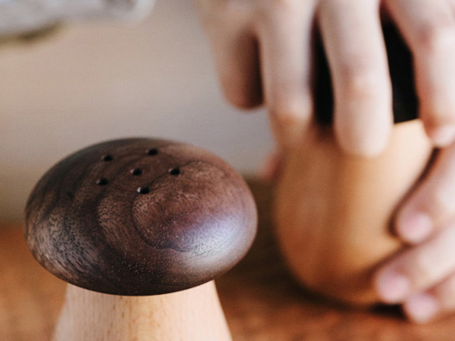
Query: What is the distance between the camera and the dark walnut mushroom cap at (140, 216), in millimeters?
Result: 259 mm or so.
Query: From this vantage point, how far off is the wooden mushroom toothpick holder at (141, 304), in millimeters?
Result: Roughly 281 mm from the viewpoint.
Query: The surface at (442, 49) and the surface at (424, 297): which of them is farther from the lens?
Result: That would be the surface at (424, 297).
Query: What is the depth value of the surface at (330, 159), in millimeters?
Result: It's roughly 348 mm from the lens.
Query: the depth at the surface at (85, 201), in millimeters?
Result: The camera is 265 mm from the surface at (85, 201).
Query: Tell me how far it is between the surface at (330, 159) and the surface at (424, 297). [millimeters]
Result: Roughly 56 mm in a straight line.
